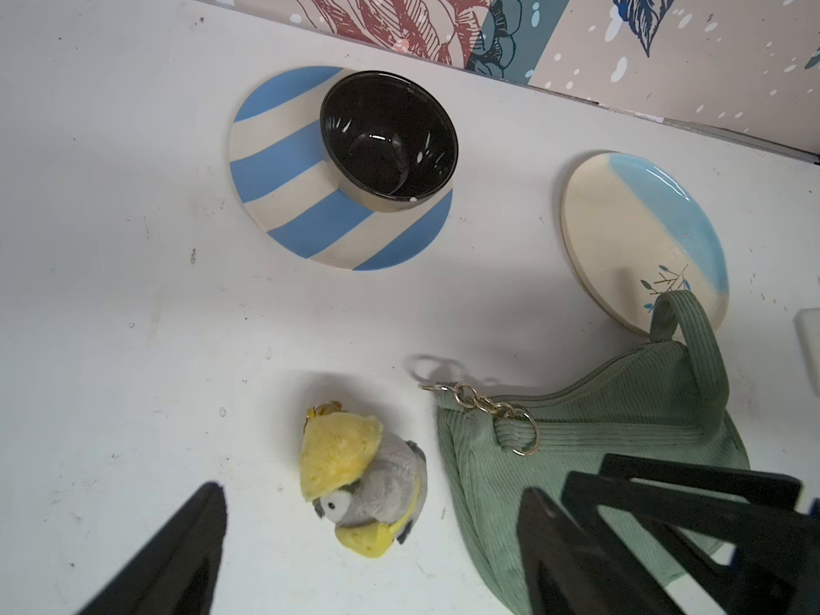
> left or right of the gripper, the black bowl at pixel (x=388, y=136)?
right
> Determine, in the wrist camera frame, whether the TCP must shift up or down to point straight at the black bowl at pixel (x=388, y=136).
up
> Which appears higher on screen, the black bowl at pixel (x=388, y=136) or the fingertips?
the black bowl at pixel (x=388, y=136)
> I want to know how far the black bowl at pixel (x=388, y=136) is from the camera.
about 33.8 cm
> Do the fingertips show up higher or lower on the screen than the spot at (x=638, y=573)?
higher
